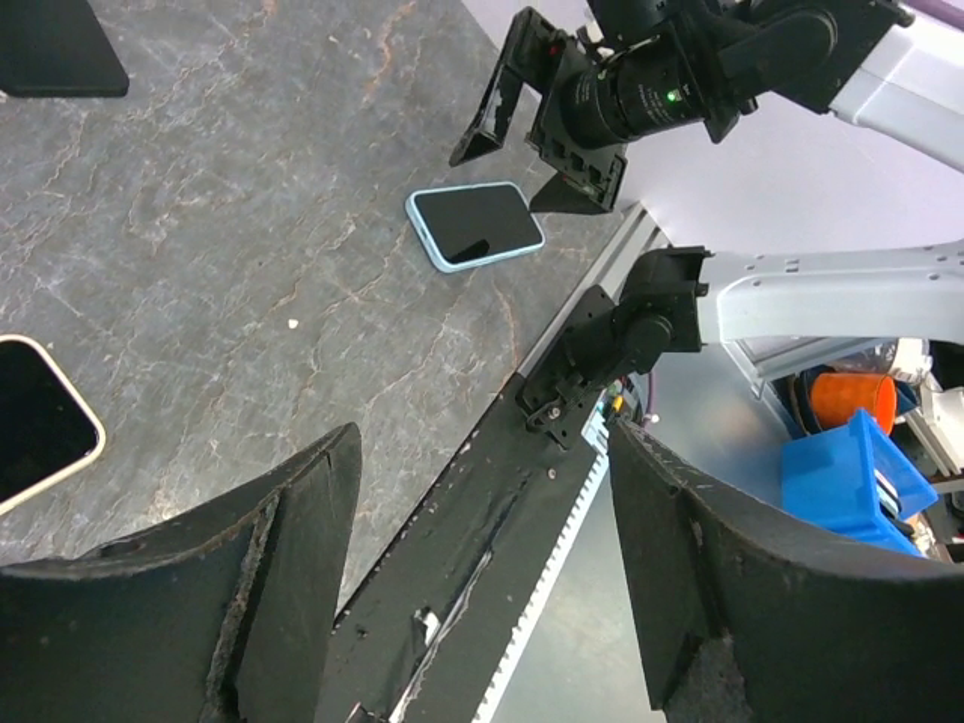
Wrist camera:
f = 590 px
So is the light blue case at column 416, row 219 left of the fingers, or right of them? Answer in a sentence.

To center on the light blue case at column 416, row 219, the arm must translate left.

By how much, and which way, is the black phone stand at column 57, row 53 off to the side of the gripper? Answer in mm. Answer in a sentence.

Taken left-right from the claw, the black phone stand at column 57, row 53 is located 261mm left.

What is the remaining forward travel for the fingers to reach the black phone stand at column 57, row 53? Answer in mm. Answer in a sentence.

Looking down the gripper's axis, the fingertips are behind the black phone stand at column 57, row 53 by 292mm.

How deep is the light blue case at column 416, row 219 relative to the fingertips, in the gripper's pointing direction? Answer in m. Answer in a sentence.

Looking down the gripper's axis, the fingertips are behind the light blue case at column 416, row 219 by 0.333m.

